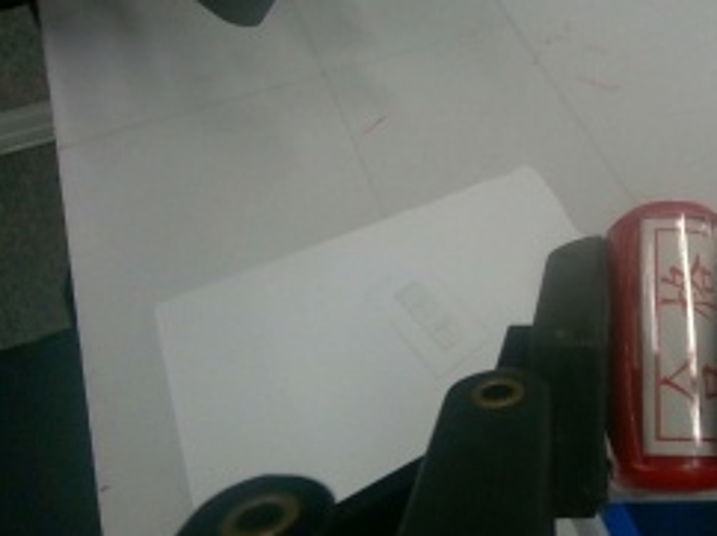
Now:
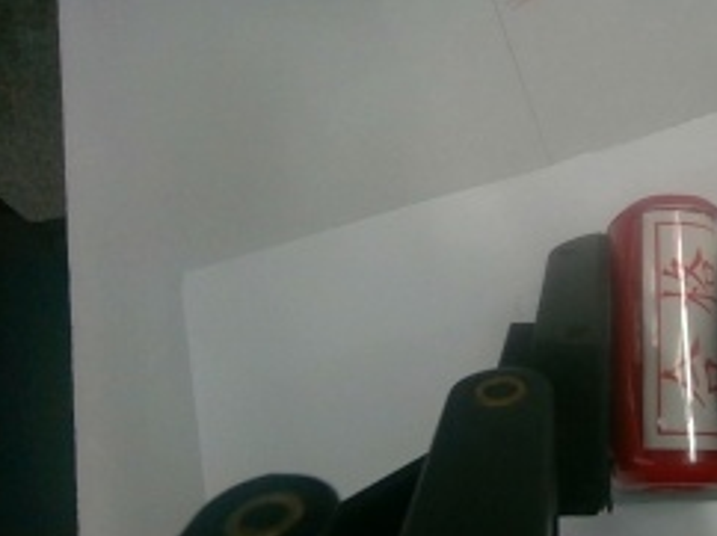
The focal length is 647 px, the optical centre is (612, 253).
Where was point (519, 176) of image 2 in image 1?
[369, 227]
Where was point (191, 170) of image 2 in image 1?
[158, 245]
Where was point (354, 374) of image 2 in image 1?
[269, 345]
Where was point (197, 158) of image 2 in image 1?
[162, 238]
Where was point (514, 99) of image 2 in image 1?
[364, 186]
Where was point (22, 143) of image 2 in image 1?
out of view
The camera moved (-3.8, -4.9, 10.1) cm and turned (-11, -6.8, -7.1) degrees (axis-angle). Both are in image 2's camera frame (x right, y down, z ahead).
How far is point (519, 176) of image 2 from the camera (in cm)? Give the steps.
Same point in image 1: (369, 227)
Lens distortion: small
Without the rotation = (369, 227) rotated by (11, 6.8, 7.1) degrees = (460, 78)
Shift in y = 78 - 176 = -98 px
Pixels from centre = 78 - 253 = -175 px
Depth = (focal length * move down - pixels from centre * move ahead) / shift = (647 * (-4.9) - (-175) * 10.1) / (-98) = (-3170.3 - (-1767.5)) / (-98) = -1402.8 / (-98) = 14.3 cm
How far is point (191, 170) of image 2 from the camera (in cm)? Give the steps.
Same point in image 1: (158, 245)
Lens distortion: small
Without the rotation = (158, 245) rotated by (11, 6.8, 7.1) degrees = (265, 75)
Shift in y = 75 - 170 = -95 px
Pixels from centre = 75 - 253 = -178 px
Depth = (focal length * move down - pixels from centre * move ahead) / shift = (647 * (-4.9) - (-178) * 10.1) / (-95) = (-3170.3 - (-1797.8)) / (-95) = -1372.5 / (-95) = 14.4 cm
